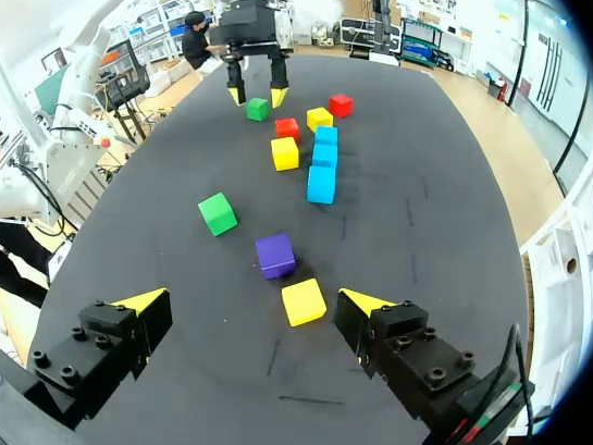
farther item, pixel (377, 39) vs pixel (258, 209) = pixel (377, 39)
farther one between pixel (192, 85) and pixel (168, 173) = pixel (192, 85)
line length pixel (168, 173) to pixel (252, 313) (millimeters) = 246
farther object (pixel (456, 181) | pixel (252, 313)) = pixel (456, 181)
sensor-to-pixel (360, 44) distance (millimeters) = 2744
